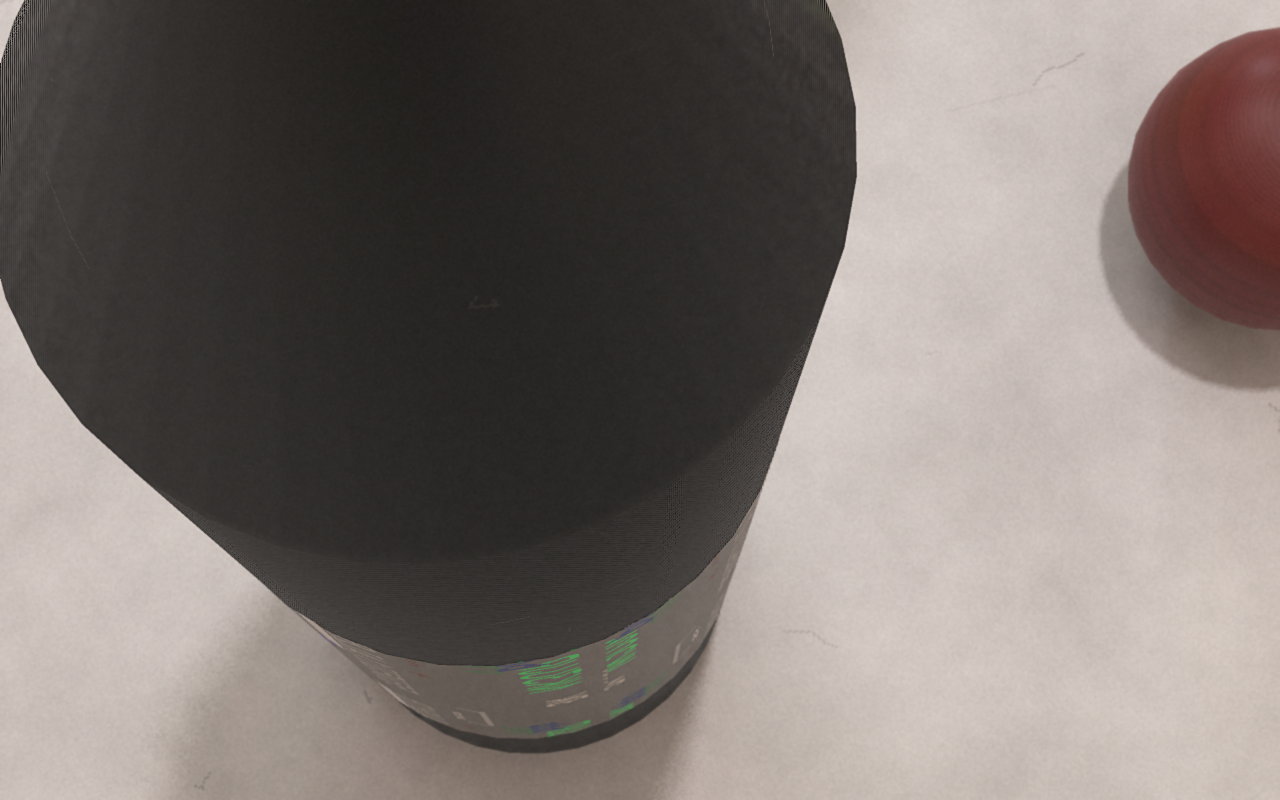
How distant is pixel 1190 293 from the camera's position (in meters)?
0.39

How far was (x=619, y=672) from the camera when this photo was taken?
0.943ft

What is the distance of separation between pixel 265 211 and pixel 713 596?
0.17 m

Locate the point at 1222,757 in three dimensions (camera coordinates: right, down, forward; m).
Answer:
(0.129, 0.079, 0.392)

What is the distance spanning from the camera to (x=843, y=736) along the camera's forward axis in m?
0.39

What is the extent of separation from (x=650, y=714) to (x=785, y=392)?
0.711 ft

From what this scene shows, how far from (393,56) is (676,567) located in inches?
4.28

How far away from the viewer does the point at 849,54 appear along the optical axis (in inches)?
17.22

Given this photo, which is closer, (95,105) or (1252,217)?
(95,105)

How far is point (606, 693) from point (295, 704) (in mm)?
113

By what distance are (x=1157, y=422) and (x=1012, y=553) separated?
47 millimetres

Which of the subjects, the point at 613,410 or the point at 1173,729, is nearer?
the point at 613,410

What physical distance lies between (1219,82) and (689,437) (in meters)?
0.25

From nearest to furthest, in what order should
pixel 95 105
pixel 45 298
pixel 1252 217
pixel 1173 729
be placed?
pixel 95 105 → pixel 45 298 → pixel 1252 217 → pixel 1173 729

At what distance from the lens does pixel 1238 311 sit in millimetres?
385

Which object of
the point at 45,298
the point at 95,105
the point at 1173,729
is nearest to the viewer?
the point at 95,105

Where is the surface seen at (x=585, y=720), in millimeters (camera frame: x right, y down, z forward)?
(-10, 61, 338)

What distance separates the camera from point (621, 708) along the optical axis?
34.4 centimetres

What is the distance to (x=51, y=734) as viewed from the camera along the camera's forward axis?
39.1 cm

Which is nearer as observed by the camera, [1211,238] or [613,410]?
[613,410]

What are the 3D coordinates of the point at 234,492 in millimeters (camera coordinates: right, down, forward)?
(-37, 9, 164)

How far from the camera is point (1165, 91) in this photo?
39.0 cm

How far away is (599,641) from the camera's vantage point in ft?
0.80
